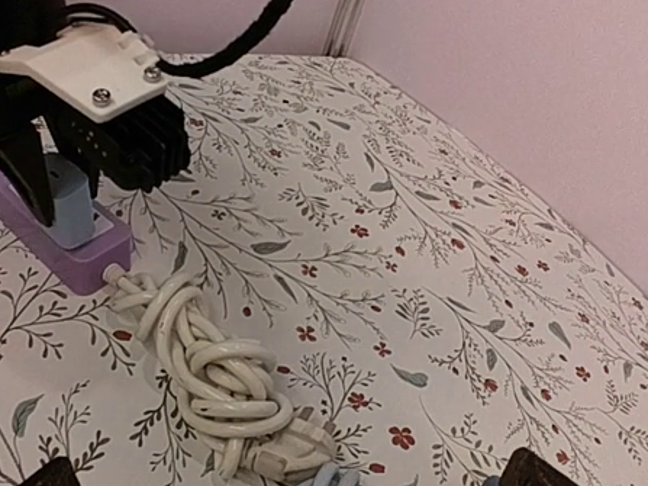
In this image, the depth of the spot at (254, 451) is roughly 0.226m.
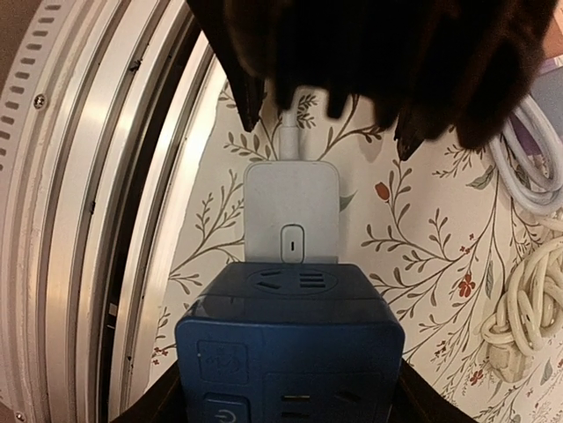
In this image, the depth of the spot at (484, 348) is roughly 0.178m.
